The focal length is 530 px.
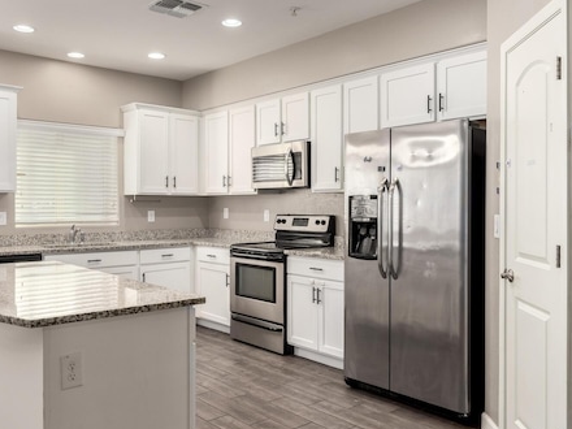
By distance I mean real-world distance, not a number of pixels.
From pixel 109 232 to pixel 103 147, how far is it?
3.06ft

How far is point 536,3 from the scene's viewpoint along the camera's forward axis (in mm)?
2416

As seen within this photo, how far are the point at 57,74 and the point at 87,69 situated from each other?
0.34 meters

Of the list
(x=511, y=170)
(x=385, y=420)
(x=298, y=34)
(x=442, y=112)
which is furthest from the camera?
(x=298, y=34)

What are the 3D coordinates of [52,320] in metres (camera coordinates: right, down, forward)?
(-0.79, 0.36, 1.78)

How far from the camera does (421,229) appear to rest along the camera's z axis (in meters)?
3.34

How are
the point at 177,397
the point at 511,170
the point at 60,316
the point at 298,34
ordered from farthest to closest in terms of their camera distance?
the point at 298,34 → the point at 511,170 → the point at 177,397 → the point at 60,316

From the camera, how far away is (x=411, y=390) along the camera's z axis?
3.43 meters

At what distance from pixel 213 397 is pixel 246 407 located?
287mm

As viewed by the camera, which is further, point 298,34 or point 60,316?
point 298,34

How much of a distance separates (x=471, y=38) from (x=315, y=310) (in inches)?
91.5

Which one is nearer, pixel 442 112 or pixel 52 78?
pixel 442 112

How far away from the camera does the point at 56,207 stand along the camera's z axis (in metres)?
5.41

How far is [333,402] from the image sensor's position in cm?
352

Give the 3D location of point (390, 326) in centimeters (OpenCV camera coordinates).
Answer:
(68, 74, 354)

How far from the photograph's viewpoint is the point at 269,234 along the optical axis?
18.4 ft

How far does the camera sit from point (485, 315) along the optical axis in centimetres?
315

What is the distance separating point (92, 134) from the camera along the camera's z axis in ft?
18.6

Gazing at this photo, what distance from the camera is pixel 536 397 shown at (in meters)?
2.41

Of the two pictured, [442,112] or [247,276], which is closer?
[442,112]

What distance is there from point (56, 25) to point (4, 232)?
2009 mm

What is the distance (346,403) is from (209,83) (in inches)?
154

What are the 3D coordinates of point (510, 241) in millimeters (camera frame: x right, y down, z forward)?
(1114, 132, 2706)
